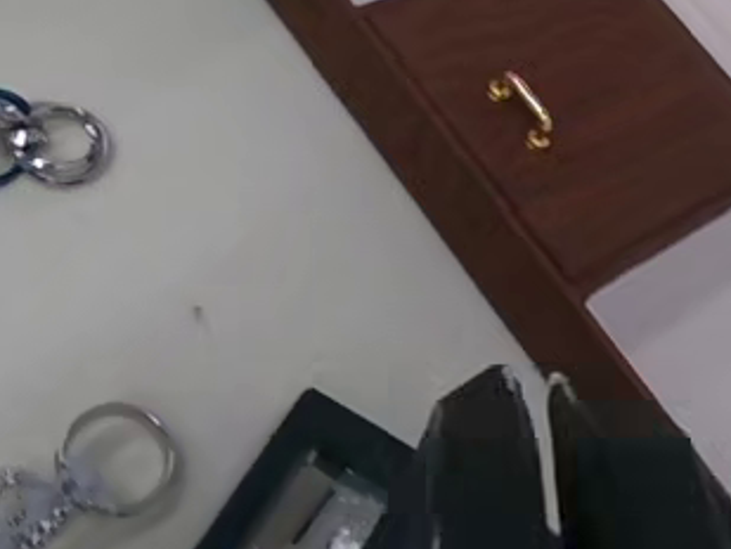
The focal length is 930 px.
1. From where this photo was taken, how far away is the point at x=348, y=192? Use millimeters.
219 mm.
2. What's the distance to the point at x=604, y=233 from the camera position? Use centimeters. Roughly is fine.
20 cm.
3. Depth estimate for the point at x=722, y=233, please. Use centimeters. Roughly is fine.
21 cm.
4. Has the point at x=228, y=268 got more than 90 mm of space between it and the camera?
Yes.
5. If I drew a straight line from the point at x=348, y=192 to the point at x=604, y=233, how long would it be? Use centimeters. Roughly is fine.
6 cm.
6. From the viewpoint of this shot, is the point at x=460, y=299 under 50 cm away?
Yes.
